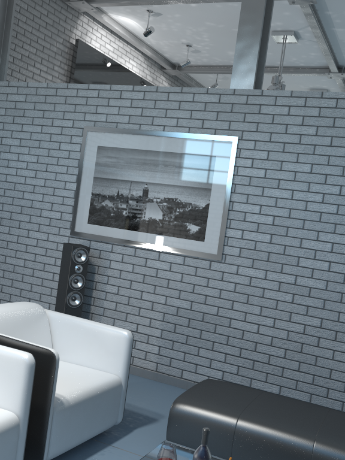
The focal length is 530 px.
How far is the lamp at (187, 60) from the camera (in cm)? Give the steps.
Edges: (190, 44), (182, 68)
True size ≈ 38.9 cm
Size in the image = √((190 − 182)² + (68 − 44)²) = 25 px
Depth = focal length × true size / size in the image = 530 × 38.9 / 25 = 824.7 cm
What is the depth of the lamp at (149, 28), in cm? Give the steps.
Edges: (151, 9), (146, 37)
True size ≈ 36.3 cm
Size in the image = √((151 − 146)² + (37 − 9)²) = 28 px
Depth = focal length × true size / size in the image = 530 × 36.3 / 28 = 687.1 cm
